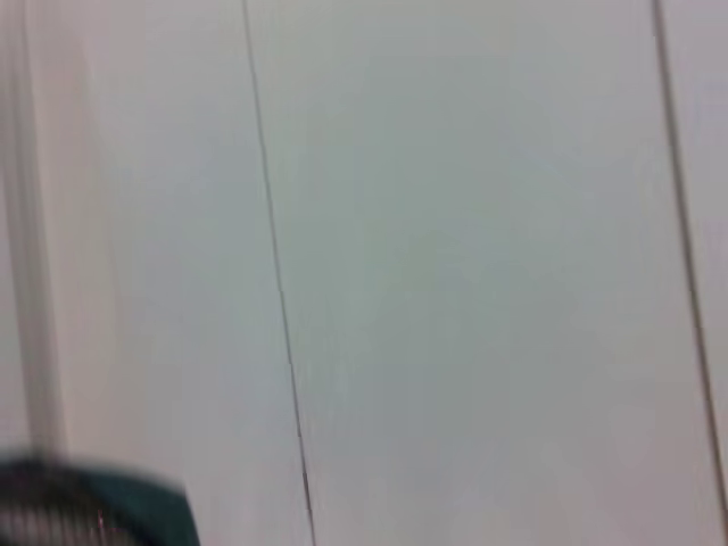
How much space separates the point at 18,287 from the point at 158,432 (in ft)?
1.369

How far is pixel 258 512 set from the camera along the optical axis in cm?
67.6

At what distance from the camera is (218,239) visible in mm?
683

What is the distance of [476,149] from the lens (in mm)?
452

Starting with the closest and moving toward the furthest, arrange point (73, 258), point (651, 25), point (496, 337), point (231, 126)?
point (651, 25)
point (496, 337)
point (231, 126)
point (73, 258)

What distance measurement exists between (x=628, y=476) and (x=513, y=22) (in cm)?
27.8

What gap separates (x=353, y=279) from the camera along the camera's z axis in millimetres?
547

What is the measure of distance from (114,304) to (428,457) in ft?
1.704

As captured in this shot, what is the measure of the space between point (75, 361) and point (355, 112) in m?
0.638

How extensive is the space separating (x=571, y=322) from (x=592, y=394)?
44mm

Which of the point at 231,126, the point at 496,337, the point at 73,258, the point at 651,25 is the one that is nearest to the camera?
the point at 651,25

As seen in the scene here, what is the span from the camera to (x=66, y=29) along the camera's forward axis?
0.901 meters

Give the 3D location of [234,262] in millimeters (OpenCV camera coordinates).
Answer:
(-132, -13, 666)

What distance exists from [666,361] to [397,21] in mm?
290

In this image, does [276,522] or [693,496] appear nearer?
[693,496]

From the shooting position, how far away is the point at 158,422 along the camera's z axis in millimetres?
808

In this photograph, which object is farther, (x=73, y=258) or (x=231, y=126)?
(x=73, y=258)

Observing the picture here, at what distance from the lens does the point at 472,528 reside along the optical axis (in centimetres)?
48.6

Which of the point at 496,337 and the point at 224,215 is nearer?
the point at 496,337

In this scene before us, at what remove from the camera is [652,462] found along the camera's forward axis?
1.276 ft

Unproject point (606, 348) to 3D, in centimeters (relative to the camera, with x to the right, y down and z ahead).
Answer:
(13.6, 4.2, 40.1)

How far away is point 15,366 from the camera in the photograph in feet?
3.491

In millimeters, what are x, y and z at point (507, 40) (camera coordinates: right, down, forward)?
(84, -145, 428)
